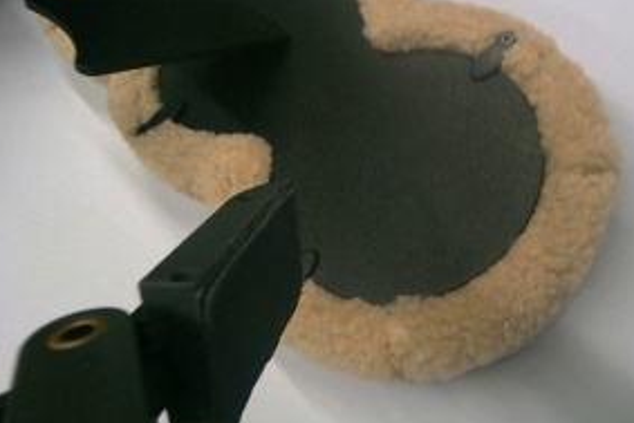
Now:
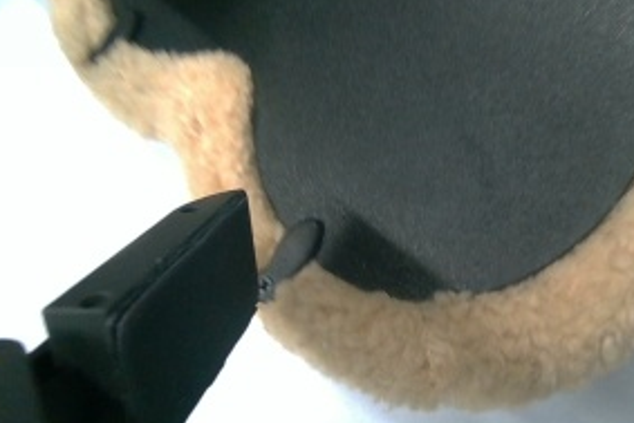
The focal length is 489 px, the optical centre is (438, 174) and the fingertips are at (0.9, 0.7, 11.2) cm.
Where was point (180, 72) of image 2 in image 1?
[218, 145]
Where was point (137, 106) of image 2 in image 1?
[180, 166]
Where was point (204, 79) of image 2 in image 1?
[238, 151]
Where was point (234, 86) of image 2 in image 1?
[260, 157]
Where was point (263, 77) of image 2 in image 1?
[281, 153]
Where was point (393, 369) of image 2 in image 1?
[365, 347]
